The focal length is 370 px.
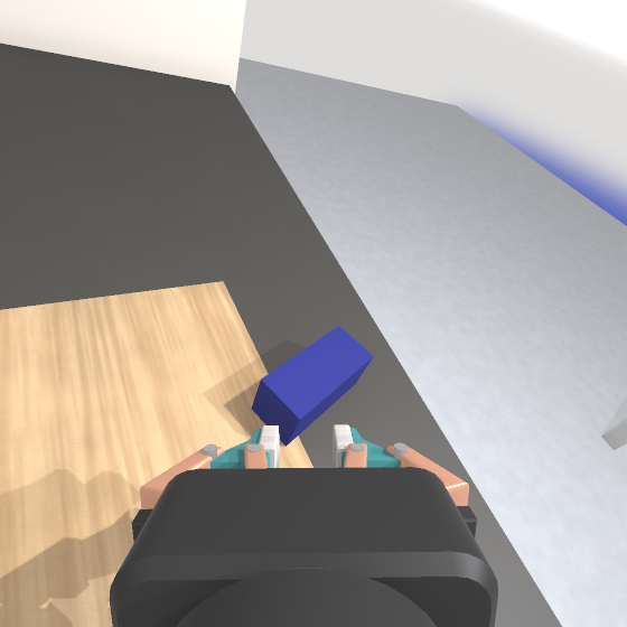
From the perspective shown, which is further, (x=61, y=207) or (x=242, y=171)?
(x=242, y=171)

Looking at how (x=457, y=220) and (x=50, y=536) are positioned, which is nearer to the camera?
(x=50, y=536)

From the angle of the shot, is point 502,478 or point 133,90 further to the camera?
point 502,478

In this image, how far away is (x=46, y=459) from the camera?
0.652 feet

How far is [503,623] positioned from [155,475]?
21.1 centimetres

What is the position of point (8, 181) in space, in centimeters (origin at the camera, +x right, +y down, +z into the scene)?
(-27.8, -12.0, 33.8)

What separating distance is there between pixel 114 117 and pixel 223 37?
0.901 feet

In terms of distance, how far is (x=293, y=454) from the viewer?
0.785 ft

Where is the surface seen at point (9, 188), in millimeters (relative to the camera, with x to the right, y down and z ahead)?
(-272, -112, 333)

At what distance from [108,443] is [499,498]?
1.36 meters

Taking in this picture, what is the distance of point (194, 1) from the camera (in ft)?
1.88

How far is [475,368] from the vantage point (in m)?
1.62

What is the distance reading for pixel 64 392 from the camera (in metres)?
0.23

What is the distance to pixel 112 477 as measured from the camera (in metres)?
0.20

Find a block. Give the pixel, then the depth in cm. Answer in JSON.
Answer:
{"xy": [310, 383], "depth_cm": 23.5}

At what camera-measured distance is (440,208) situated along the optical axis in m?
2.68

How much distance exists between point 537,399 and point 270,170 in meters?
1.61

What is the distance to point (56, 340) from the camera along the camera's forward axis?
0.25 meters
